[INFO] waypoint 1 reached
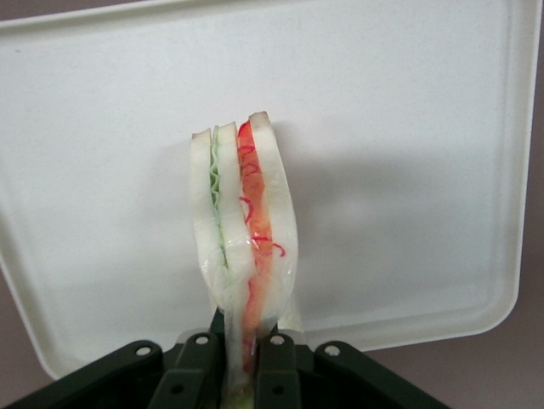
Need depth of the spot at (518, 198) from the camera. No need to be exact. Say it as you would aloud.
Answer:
Ten inches
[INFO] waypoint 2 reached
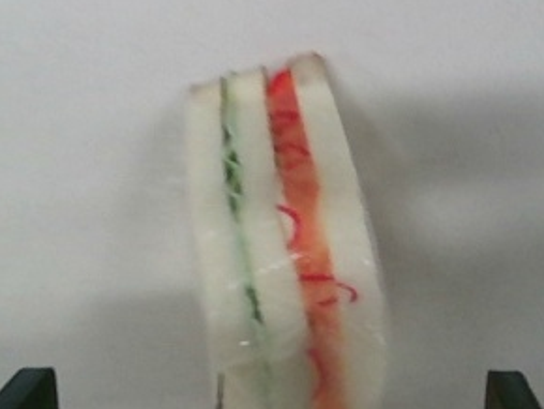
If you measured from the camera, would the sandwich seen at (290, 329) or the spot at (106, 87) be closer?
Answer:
The sandwich seen at (290, 329)
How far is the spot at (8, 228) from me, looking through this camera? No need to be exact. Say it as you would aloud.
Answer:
Eleven inches
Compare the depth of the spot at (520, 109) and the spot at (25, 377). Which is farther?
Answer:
The spot at (520, 109)
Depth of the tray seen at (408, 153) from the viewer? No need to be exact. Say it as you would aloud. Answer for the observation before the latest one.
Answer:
Nine inches
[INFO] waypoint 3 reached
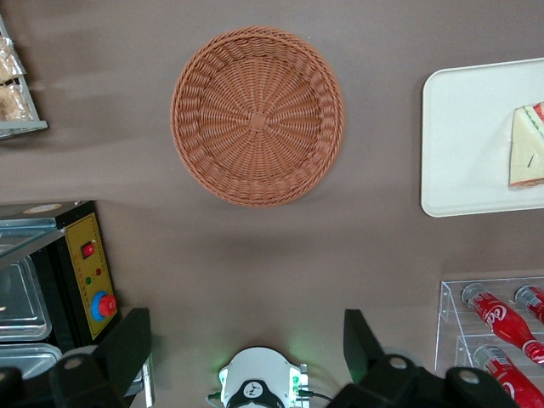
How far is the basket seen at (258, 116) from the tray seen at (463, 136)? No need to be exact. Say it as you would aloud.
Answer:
Fifteen inches
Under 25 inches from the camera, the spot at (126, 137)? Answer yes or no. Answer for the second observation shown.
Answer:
Yes
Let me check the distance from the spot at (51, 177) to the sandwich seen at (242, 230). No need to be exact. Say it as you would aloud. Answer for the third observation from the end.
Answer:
Six inches
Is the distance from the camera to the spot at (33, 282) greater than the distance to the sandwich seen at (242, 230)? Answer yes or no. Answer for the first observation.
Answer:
Yes
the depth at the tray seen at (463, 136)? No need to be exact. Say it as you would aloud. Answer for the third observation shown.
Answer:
Twenty-three inches
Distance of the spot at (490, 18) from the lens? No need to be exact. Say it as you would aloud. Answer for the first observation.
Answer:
Eight inches
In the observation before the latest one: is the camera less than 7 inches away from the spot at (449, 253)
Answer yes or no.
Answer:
No
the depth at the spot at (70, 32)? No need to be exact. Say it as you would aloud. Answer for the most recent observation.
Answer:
Twenty-three inches
